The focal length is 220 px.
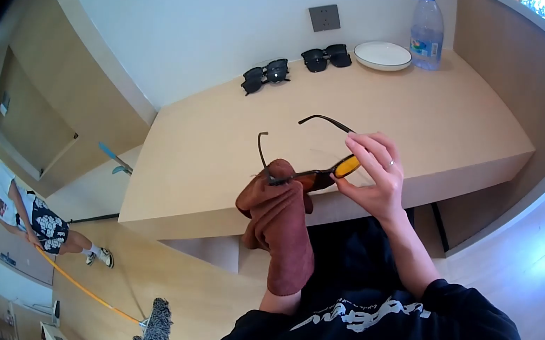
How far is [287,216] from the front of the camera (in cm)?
26.9

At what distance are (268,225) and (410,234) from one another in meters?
0.231

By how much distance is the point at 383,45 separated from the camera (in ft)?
1.626

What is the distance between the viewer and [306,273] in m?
0.338

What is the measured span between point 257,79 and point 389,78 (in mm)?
372

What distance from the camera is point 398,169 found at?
0.253m

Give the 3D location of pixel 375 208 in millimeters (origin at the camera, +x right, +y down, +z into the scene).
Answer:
(146, 54, 279)

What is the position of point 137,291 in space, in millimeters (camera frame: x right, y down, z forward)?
(-939, 802, 1080)

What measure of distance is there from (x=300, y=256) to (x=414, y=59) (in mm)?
586

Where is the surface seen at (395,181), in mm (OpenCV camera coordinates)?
(159, 14, 247)

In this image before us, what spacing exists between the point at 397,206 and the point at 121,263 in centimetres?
151.1

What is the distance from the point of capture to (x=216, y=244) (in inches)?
36.02

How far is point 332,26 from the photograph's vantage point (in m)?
0.525

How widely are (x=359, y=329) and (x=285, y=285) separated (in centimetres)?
13.7

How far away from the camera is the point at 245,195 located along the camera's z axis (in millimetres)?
303

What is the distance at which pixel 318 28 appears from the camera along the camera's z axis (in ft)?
1.748

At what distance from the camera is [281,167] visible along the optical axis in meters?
0.271
